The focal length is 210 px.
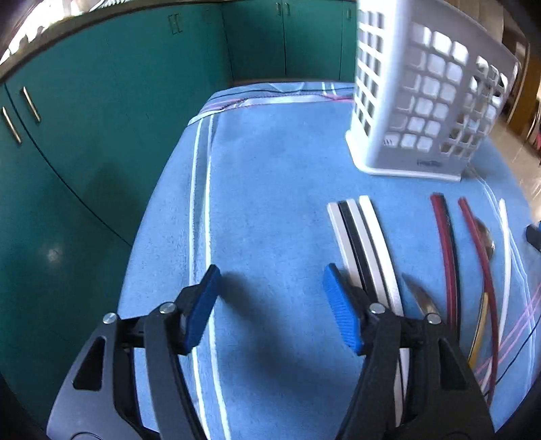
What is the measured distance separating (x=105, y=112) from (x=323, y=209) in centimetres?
59.4

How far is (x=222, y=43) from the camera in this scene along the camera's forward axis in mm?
1066

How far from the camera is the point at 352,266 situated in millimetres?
124

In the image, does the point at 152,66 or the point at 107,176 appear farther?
the point at 152,66

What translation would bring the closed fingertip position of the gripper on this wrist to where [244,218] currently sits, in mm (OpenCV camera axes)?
(-18, -32, 21)

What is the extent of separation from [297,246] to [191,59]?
3.518 feet

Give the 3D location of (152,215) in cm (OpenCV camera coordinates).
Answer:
(-10.2, 0.0, 16.0)

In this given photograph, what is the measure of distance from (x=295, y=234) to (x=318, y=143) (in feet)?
0.330

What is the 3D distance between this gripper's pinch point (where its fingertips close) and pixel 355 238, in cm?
6.2

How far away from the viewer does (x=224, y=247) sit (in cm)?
14.0

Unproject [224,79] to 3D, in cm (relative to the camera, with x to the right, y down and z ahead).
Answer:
(-33.0, -95.9, 122.2)

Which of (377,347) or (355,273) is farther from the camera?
(355,273)

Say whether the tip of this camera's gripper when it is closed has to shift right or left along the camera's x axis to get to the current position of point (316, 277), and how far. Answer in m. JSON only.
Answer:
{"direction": "right", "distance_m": 0.029}

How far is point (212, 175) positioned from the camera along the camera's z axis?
17.6cm

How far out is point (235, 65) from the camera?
4.301 feet

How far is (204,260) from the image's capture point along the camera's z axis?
13.5 cm

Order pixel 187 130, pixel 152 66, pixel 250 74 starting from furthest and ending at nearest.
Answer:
1. pixel 250 74
2. pixel 152 66
3. pixel 187 130

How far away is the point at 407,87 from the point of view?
0.310ft

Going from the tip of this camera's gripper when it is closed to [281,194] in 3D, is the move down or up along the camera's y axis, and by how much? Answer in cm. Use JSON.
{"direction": "up", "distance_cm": 5.1}

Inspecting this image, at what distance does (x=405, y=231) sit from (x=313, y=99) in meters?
0.195

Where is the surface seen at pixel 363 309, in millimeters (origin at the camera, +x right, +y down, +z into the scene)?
(38, 39, 73)

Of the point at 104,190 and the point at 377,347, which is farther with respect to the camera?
the point at 104,190

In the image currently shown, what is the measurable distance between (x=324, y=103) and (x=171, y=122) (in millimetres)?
722

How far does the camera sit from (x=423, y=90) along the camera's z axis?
9.2 cm

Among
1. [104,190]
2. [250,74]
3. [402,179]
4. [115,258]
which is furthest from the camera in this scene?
[250,74]

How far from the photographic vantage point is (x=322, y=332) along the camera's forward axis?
104 mm

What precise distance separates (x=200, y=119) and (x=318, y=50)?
151.4 centimetres
